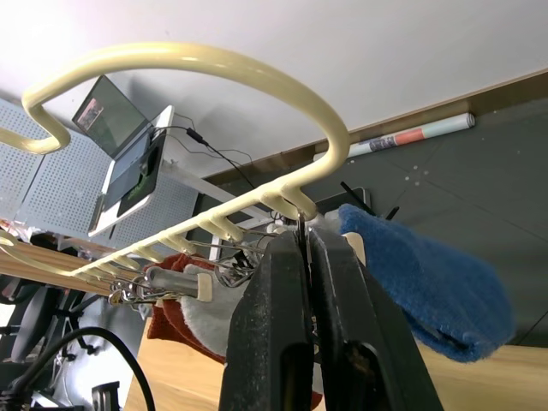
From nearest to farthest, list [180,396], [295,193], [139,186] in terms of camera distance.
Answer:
[295,193] < [180,396] < [139,186]

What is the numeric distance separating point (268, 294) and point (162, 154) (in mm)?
1011

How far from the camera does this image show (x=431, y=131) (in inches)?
42.27

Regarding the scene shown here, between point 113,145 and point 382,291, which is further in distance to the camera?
point 113,145

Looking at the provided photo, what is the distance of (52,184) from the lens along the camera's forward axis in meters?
1.403

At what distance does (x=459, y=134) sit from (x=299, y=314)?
115.3cm

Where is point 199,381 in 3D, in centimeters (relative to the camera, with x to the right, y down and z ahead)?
(-11.7, 28.0, 52.1)

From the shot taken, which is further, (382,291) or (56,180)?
(56,180)

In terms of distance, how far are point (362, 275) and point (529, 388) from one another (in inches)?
10.97

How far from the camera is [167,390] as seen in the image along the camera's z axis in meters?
0.566

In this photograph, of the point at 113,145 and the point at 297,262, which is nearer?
the point at 297,262

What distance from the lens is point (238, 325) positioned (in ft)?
0.218

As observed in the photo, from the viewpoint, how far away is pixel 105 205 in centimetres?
123.5

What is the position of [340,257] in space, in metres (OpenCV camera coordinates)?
(0.015, 0.013, 0.078)

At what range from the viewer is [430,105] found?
1.066m

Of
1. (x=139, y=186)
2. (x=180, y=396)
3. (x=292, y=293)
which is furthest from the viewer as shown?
(x=139, y=186)

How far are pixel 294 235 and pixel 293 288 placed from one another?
0.080ft

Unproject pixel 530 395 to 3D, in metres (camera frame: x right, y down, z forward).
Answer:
(0.194, 0.146, 0.250)

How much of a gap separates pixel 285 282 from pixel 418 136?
115.3 centimetres

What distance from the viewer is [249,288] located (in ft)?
0.245

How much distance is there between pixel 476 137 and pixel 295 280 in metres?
1.130

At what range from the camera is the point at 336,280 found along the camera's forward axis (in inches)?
2.81

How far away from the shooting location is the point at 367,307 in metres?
0.065
